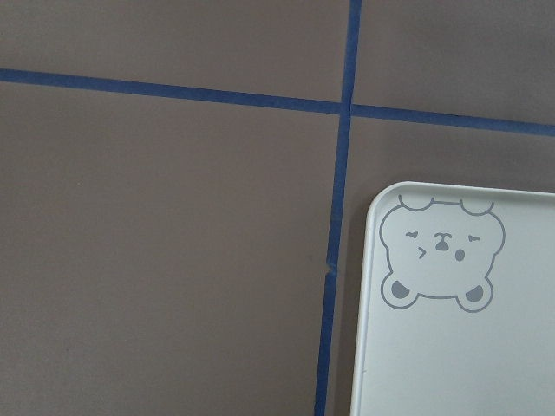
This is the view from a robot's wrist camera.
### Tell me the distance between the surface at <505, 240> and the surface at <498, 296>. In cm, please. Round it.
Best guess: 5 centimetres.

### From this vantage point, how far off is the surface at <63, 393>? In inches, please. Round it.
It's 13 inches away.

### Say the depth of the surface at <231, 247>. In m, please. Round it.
Roughly 0.34 metres.

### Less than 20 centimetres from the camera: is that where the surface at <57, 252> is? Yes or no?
no

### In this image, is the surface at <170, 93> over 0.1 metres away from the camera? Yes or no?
yes

